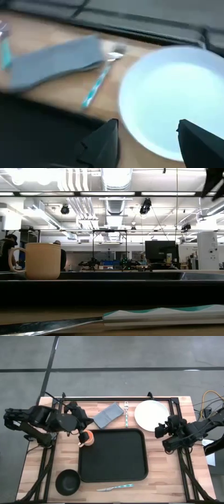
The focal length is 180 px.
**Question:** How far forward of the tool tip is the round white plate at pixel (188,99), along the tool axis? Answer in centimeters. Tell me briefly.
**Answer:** It's 26.5 centimeters.

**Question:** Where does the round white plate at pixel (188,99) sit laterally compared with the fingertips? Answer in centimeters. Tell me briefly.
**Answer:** Roughly 10.4 centimeters to the right.

